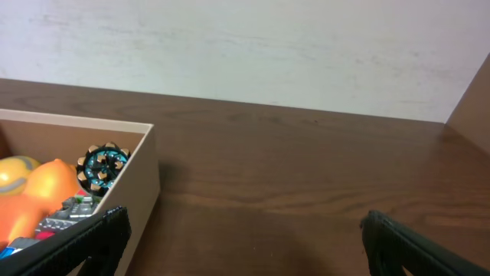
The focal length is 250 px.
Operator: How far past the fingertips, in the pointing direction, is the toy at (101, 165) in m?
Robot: About 0.119 m along the axis.
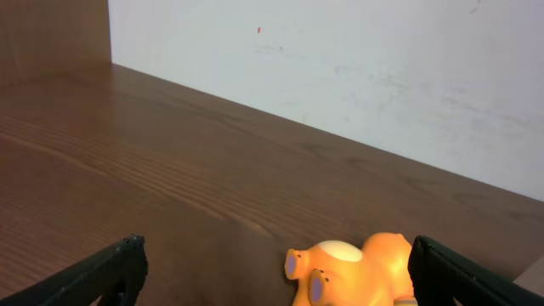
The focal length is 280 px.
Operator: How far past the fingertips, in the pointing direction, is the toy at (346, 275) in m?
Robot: About 0.081 m along the axis.
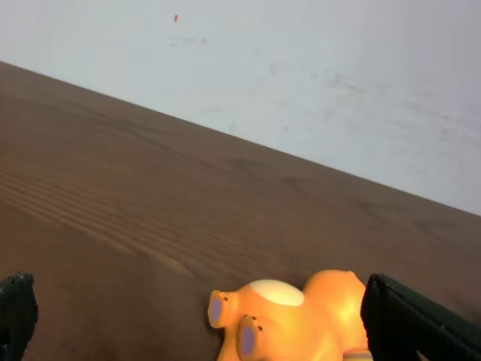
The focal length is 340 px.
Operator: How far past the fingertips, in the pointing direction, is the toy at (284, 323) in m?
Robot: About 0.081 m along the axis.
